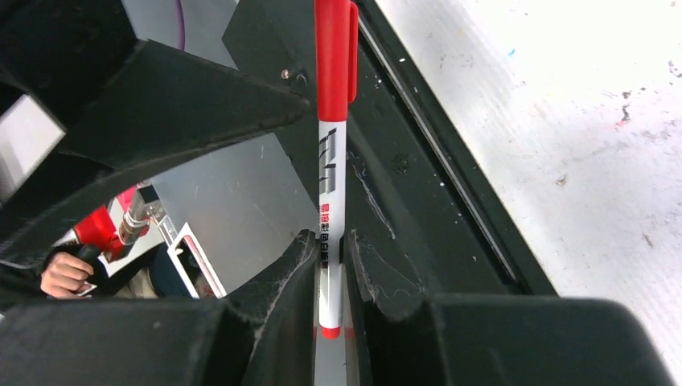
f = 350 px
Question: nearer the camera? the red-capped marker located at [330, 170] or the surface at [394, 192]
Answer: That's the red-capped marker located at [330, 170].

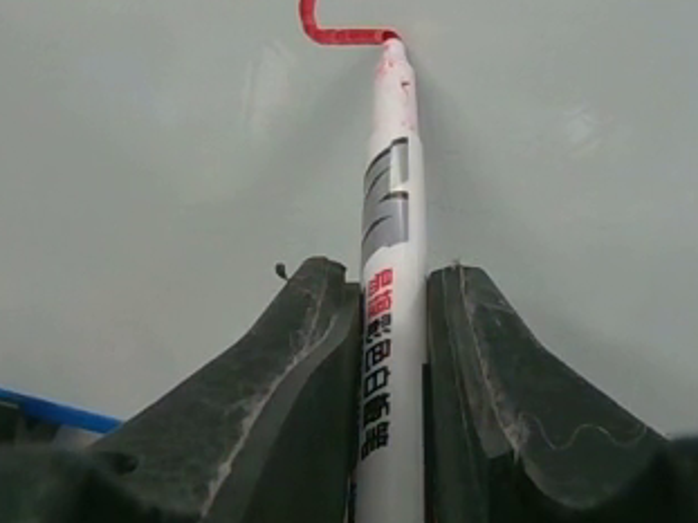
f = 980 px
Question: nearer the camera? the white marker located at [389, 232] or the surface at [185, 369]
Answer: That's the white marker located at [389, 232].

